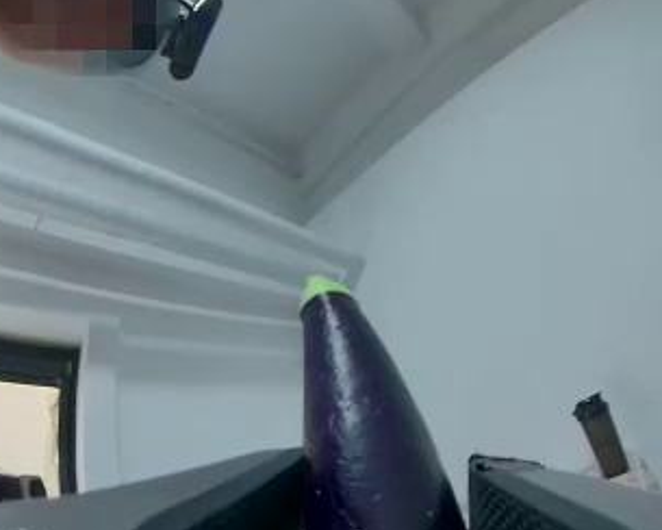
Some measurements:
Who's farther from the camera here, point (x=617, y=370) or point (x=526, y=185)? Return JSON.
Answer: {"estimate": "point (x=526, y=185)"}
Who's farther from the camera here, point (x=526, y=316) or point (x=168, y=337)? Return JSON.
Answer: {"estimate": "point (x=168, y=337)"}
Who's farther from the camera here, point (x=250, y=203) or point (x=480, y=229)? Return JSON.
Answer: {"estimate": "point (x=250, y=203)"}
Estimate the true distance between point (x=480, y=229) and point (x=526, y=316). I need it in centimetres. Roughly is fine. Return JSON.
Answer: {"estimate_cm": 38}
Give me the range from the camera to point (x=296, y=148). I need it in centimetres. Roughly is fine. Return JSON.
Answer: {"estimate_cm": 246}
